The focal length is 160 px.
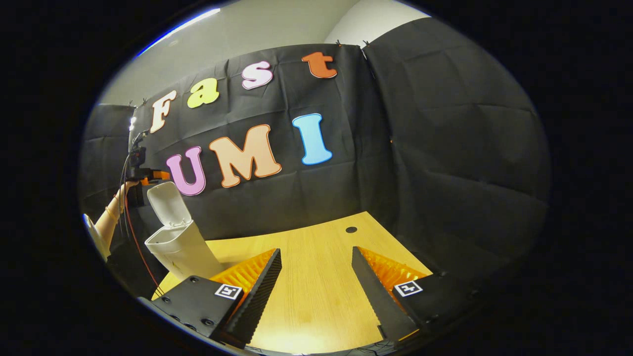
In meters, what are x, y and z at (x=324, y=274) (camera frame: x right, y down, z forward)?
(0.043, 0.326, 0.516)

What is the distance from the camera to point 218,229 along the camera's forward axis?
88.8 centimetres

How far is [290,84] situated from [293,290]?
1119mm

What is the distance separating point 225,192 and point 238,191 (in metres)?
0.087

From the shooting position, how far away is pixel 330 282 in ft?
1.536

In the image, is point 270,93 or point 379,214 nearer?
point 270,93

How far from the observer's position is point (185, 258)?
1.202 ft

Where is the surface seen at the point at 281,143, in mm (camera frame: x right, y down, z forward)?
(-165, -299, 804)

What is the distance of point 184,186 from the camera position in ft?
2.568

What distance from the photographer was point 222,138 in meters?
0.758

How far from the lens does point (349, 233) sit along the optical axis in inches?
29.51

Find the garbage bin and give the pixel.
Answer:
[180, 252]

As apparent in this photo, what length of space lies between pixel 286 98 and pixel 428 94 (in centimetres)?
74.9

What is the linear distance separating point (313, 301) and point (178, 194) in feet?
2.123

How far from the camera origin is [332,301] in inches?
14.93

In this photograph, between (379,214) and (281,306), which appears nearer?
(281,306)

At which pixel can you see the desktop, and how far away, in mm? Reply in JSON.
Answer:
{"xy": [317, 267], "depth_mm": 561}

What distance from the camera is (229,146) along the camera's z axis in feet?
2.540

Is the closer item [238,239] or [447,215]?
[447,215]
